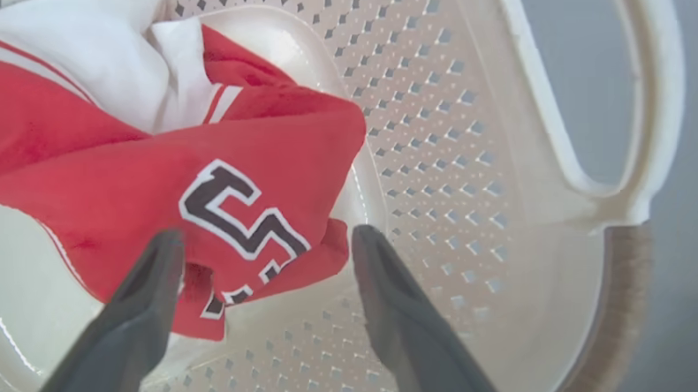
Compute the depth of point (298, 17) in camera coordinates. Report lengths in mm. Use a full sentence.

The distance from the camera to point (298, 17) comes out to 251 mm.

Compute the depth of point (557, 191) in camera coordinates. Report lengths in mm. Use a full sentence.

The distance from the camera to point (557, 191) comes out to 176 mm.

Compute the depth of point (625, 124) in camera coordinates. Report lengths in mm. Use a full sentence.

The distance from the camera to point (625, 124) comes out to 332 mm.

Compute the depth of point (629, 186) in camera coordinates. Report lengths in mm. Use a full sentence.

The distance from the camera to point (629, 186) comes out to 151 mm.

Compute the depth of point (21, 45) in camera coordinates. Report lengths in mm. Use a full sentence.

The distance from the camera to point (21, 45) comes out to 151 mm.

